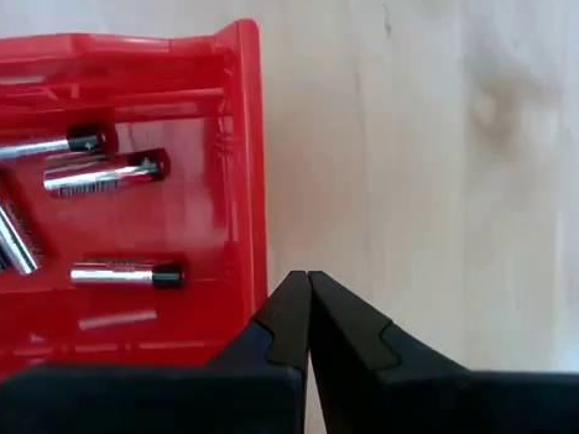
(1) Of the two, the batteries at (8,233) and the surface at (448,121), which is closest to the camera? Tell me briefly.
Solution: That would be the batteries at (8,233).
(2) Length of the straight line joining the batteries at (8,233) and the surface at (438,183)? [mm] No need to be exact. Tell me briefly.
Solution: About 195 millimetres, straight-line.
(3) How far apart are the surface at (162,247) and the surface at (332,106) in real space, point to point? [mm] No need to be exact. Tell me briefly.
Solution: roughly 99 millimetres
